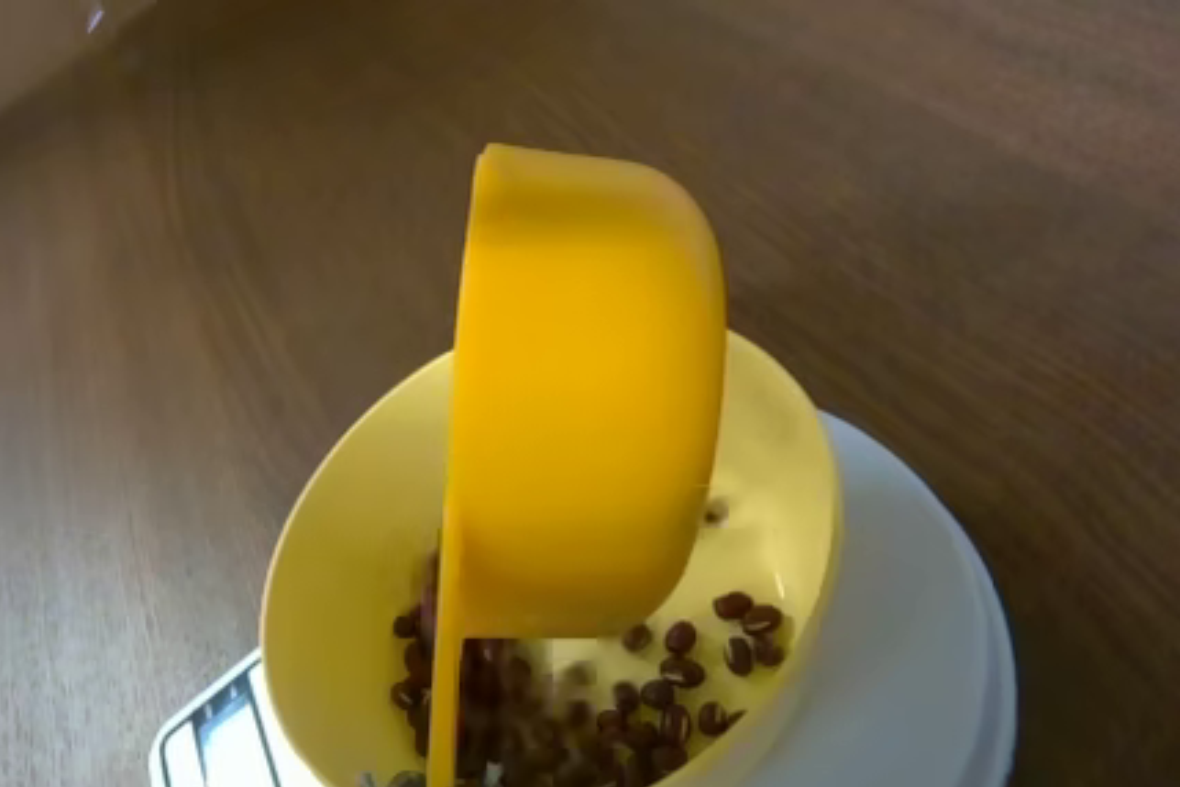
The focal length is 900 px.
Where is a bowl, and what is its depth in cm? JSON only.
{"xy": [364, 521], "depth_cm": 21.8}
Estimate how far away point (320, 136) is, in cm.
50.4
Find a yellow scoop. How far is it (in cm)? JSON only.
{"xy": [590, 345], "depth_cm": 10.9}
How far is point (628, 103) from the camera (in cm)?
39.4
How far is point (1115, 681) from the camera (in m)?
0.193
